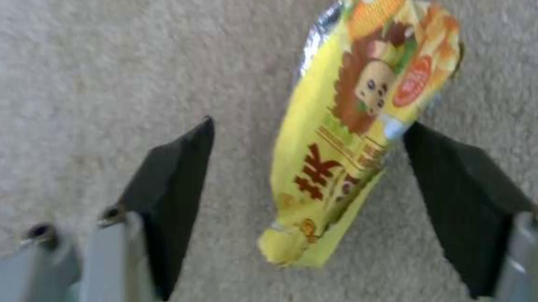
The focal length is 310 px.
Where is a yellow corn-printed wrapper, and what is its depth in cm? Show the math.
Pixel: (389, 55)
Edges: (290, 101), (388, 149)
Size in the image = √((388 - 290)² + (149 - 101)²) = 109 px
Actual size ≈ 4.2 cm
Distance from the camera = focal length · actual size / size in the image = 310 · 4.2 / 109 = 11.9 cm
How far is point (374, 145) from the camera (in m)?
0.115
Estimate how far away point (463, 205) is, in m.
0.097
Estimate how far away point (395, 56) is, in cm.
11.7
